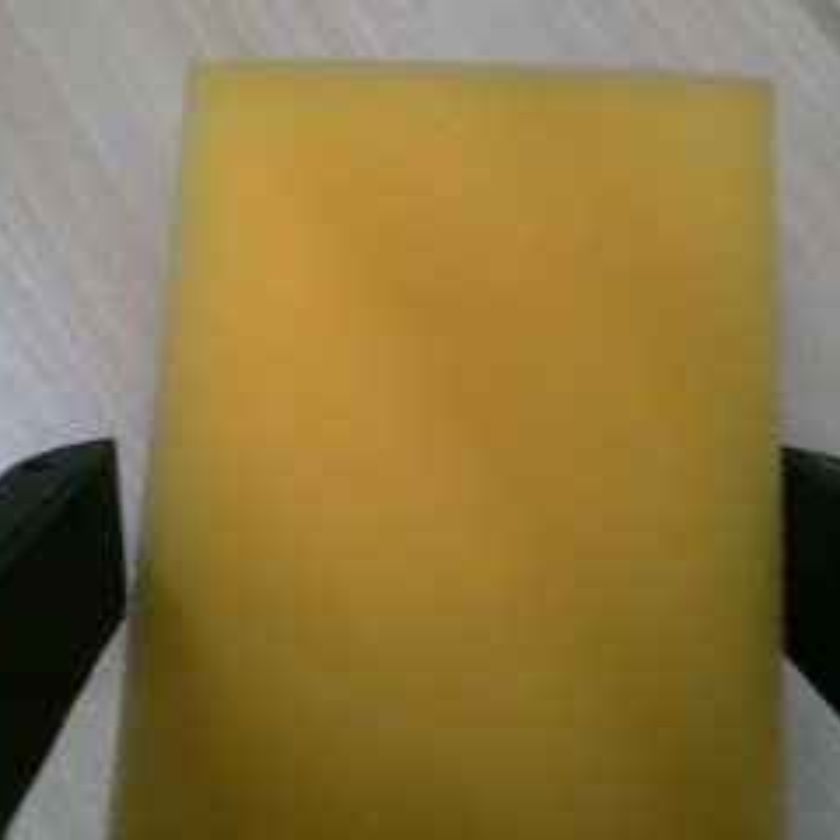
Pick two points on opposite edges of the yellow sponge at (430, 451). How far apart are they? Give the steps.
Physical span ≈ 6.6 cm
Edges: (152, 451), (775, 451)
Span in the image = 775 - 152 = 623 px
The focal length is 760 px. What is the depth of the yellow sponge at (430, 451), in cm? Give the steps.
Distance from the camera = focal length * physical span / span in the image = 760 * 6.6 / 623 = 8.1 cm
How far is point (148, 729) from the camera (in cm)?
7.8
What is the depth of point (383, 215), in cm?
8.1
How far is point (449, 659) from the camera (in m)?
0.077
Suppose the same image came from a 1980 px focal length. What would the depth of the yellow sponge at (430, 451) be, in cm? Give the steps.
Distance from the camera = focal length * physical span / span in the image = 1980 * 6.6 / 623 = 21.0 cm
